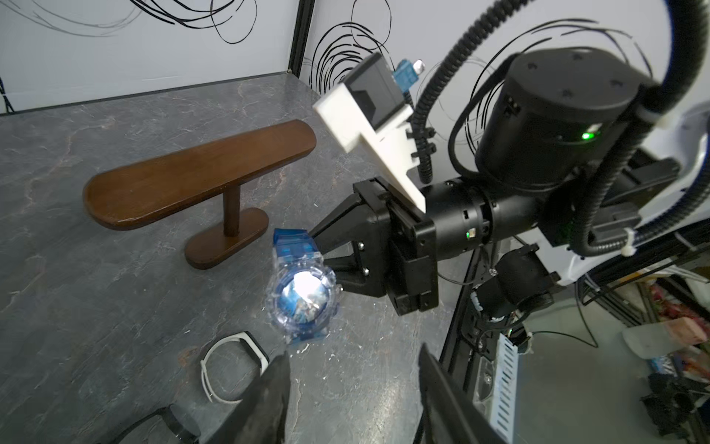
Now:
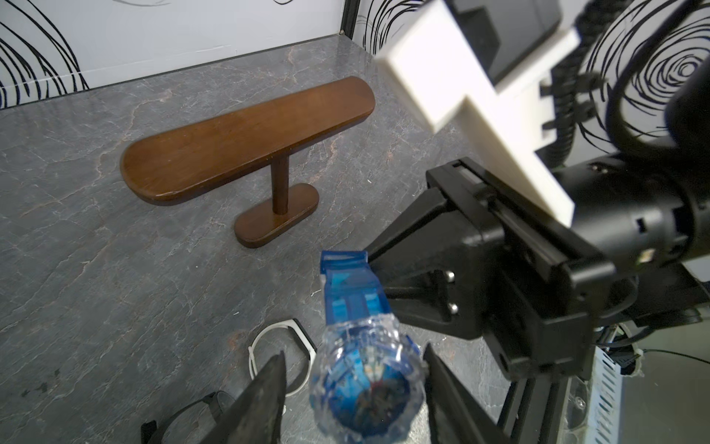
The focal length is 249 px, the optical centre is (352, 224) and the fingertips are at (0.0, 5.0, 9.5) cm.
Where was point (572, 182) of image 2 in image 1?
[437, 192]
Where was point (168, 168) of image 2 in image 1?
[129, 197]
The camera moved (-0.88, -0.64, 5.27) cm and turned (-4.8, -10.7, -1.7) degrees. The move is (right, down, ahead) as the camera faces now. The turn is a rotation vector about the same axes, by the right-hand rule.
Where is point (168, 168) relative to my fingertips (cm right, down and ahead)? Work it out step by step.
Same point in image 1: (129, 197)
Lens distortion: small
With the camera's turn undone = (129, 197) rotated by (4.8, 10.7, 1.7) degrees = (200, 175)
Disparity in x = 200 - 168 = 32 px
Pixels from centre = 200 - 352 = -152 px
Depth = (focal length · move right - pixels from centre · move ahead) / disparity = (249 · (-0.88) - (-152) · 5.27) / 32 = (-219.12 - (-801.04)) / 32 = 581.92 / 32 = 18.2 cm
Right of the camera ≈ -13.6 cm
Down from the camera ≈ -3.8 cm
Offset = (right, down, depth) - fingertips = (-13.6, -3.8, 18.2) - (0.0, 5.0, 9.5) = (-13.6, -8.8, 8.7) cm
Would the fingertips close on that exact spot? no
